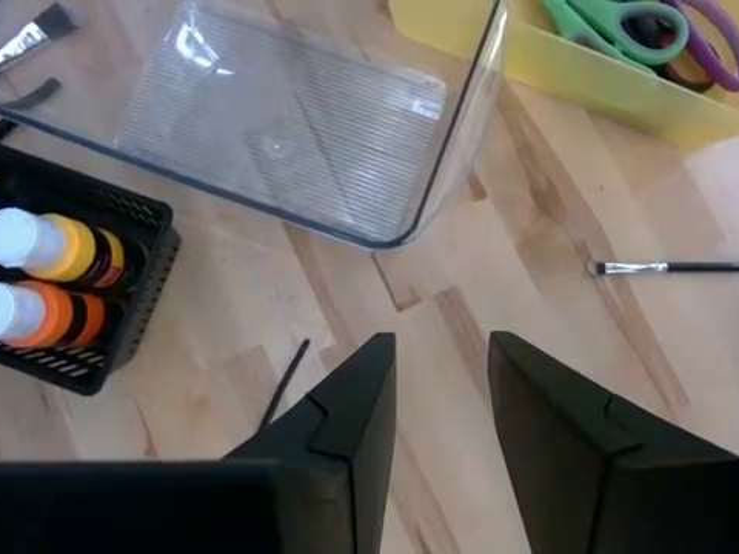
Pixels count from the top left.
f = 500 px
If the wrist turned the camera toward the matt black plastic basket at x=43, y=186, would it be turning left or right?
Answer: left
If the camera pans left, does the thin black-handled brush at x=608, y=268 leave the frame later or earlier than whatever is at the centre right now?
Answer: earlier
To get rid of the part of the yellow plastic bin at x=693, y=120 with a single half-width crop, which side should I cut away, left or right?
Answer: right
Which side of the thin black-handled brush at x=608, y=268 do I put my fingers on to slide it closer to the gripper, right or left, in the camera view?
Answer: right
